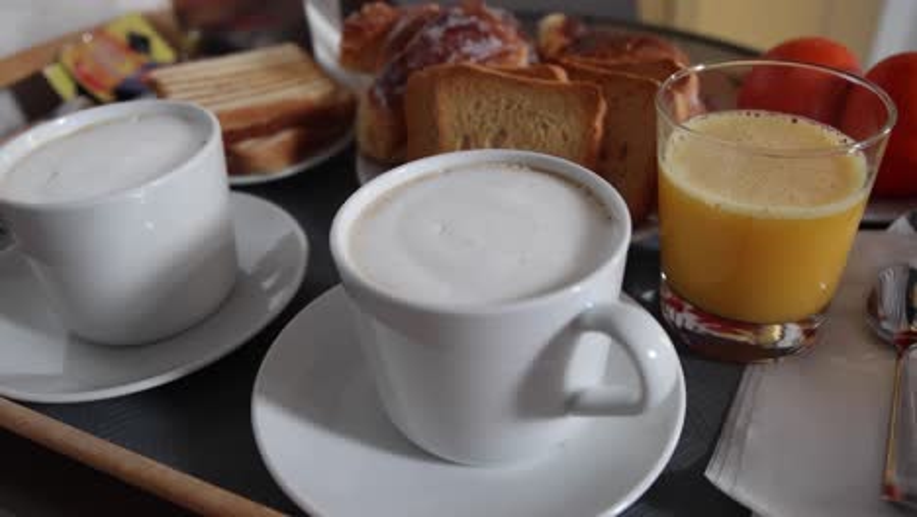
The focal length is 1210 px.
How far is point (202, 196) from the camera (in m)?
0.43
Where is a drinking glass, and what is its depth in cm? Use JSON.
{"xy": [763, 198], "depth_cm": 42.4}
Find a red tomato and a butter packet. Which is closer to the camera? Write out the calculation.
Red tomato: pixel (798, 81), depth ≈ 47.7 cm
Butter packet: pixel (116, 57), depth ≈ 64.1 cm
Comparison: 47.7 < 64.1
Closer to the camera: red tomato
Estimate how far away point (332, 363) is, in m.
0.43
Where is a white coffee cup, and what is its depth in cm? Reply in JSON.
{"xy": [500, 343], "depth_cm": 36.4}
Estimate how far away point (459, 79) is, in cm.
51.4
